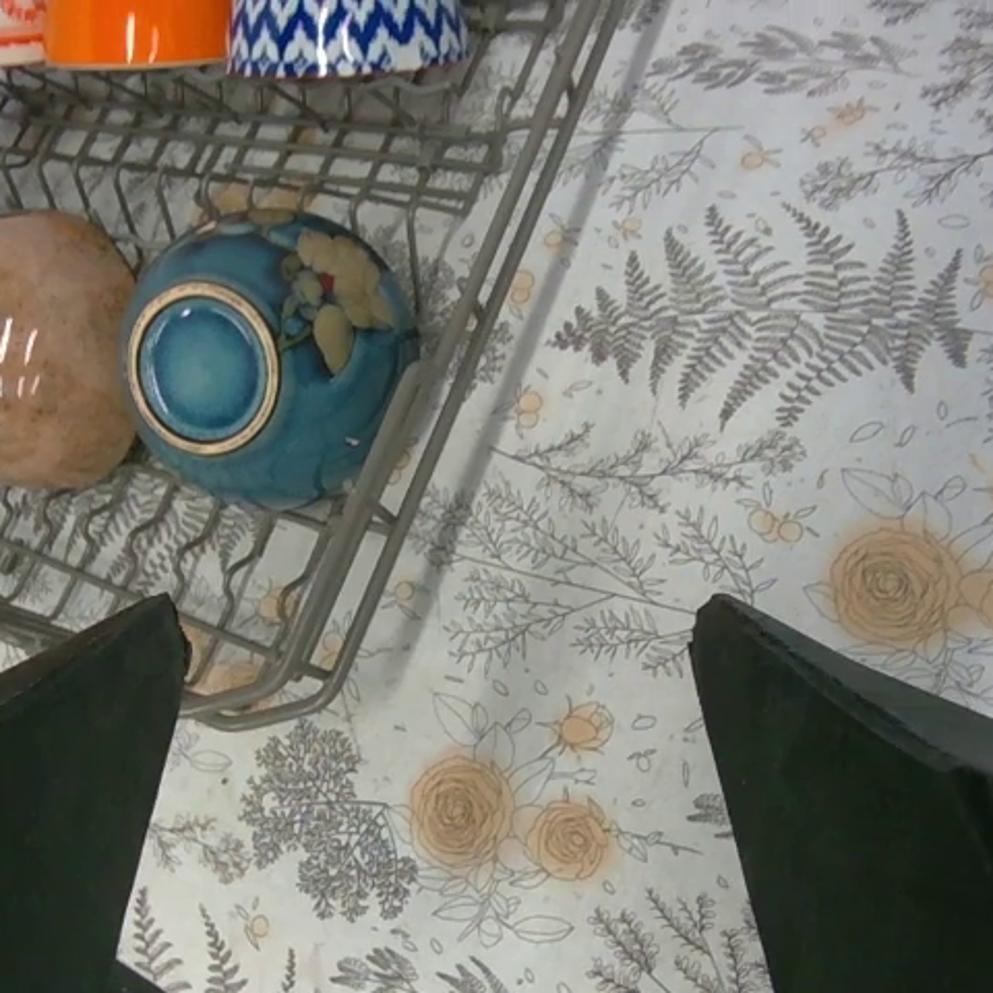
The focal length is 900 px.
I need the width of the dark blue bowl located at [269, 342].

I'd say 10.0 cm.

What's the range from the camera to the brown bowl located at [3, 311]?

About 35.8 cm from the camera.

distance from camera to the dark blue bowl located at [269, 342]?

Roughly 30.7 cm from the viewpoint.

